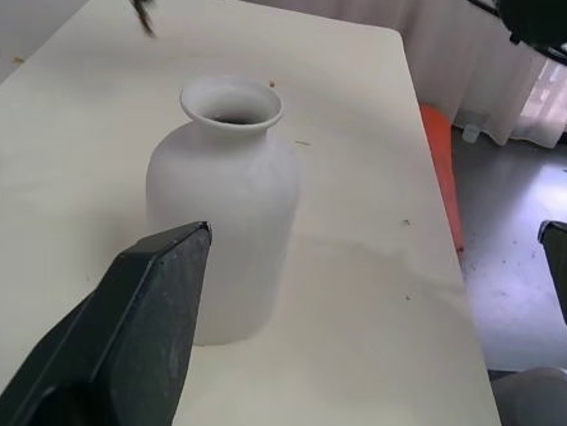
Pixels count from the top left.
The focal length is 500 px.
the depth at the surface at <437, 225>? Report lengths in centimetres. 38.8
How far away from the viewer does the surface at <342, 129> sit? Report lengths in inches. 18.7
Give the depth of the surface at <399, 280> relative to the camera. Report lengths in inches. 13.5
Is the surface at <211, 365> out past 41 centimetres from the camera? No
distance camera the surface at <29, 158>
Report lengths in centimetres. 38.9
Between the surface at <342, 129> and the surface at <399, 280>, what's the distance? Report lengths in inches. 7.3
